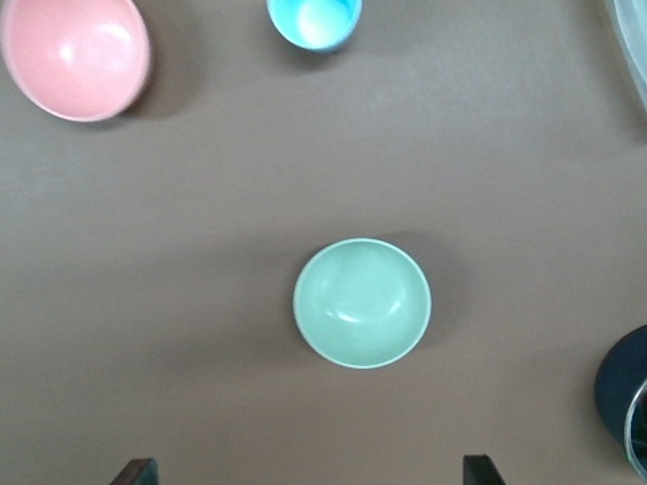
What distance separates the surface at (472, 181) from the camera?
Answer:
0.525 m from the camera.
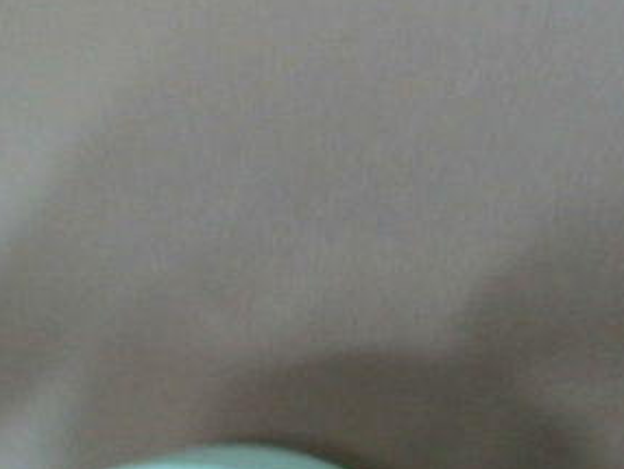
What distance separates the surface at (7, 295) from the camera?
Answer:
0.264 m from the camera.
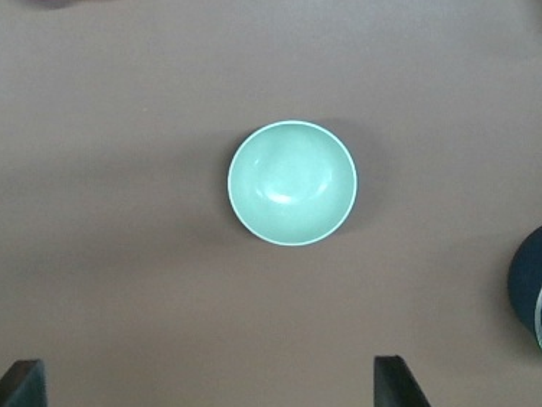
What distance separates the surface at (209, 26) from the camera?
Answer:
0.592 m from the camera.
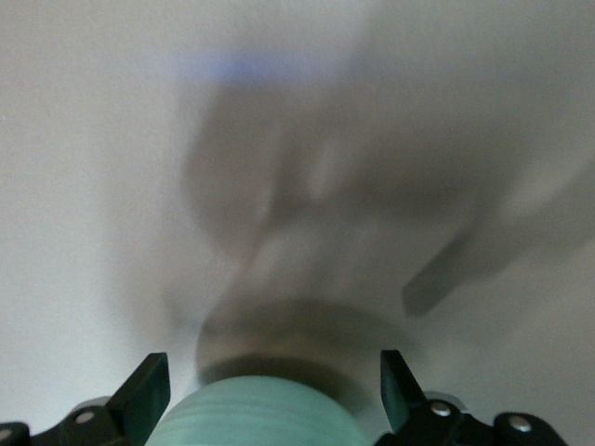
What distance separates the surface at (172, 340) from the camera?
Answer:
0.195 m from the camera.
